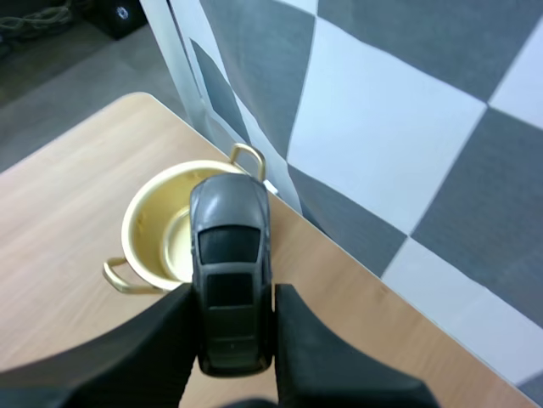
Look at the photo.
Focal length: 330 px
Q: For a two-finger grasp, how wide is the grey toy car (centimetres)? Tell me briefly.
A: Probably around 2.5 centimeters.
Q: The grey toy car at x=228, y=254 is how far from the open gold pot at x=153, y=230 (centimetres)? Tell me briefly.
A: My estimate is 33.7 centimeters.
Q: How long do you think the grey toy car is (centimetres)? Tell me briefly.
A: 6.7 centimeters.
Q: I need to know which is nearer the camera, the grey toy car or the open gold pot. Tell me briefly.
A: The grey toy car is nearer.
